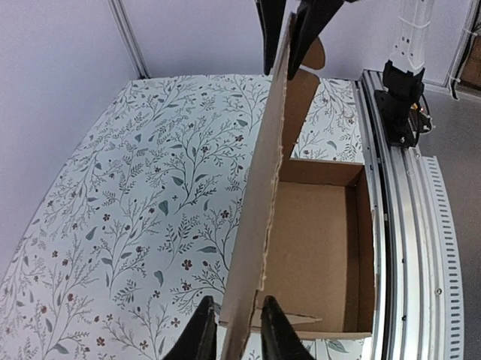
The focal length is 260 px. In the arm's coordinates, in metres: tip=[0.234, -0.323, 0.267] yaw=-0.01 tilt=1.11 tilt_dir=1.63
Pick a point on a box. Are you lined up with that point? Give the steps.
Box: pixel (303, 251)
Spot straight below the gripper: (262, 336)
Gap right in the picture: about 0.065 m
Gap up in the picture: about 0.124 m
Picture right, in the arm's axes = (cos(yaw), sin(yaw)) = (cos(-0.01), sin(-0.01)) = (1.000, -0.010)
Picture up, in the arm's axes = (-sin(yaw), cos(yaw)) = (0.010, 1.000)
Move = gap right * picture right + gap up * picture up = 0.065 * (1.000, -0.010) + 0.124 * (0.010, 1.000) = (0.066, 0.123) m
Goal = tip + move = (0.234, -0.323) + (0.066, 0.123) = (0.300, -0.200) m
Distance to move = sqrt(0.066^2 + 0.123^2) = 0.140 m
Lined up (within 0.02 m)? 0.140 >= 0.02, so no
